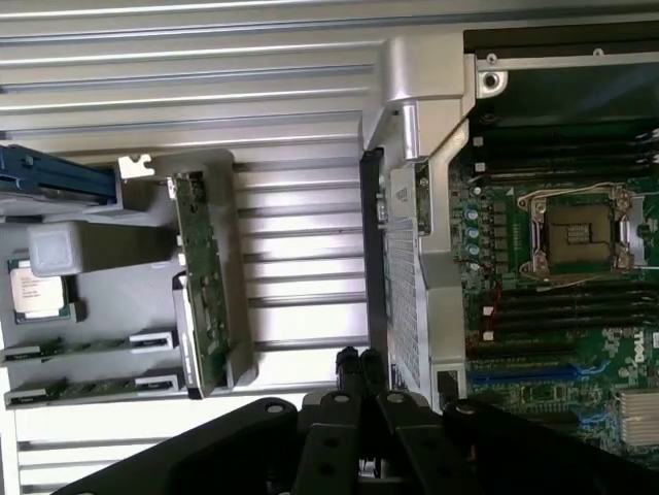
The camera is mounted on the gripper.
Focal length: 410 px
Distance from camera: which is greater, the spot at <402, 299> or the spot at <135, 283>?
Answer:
The spot at <135, 283>.
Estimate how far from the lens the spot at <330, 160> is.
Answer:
35.3 cm.
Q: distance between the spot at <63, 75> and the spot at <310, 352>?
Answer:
32.8 cm.
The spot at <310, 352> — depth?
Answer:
36.1 cm.
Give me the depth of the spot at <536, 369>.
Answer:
34.2 cm.
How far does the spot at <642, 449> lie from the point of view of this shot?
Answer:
34.7 cm.
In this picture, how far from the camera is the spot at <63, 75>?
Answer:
35.4 cm.
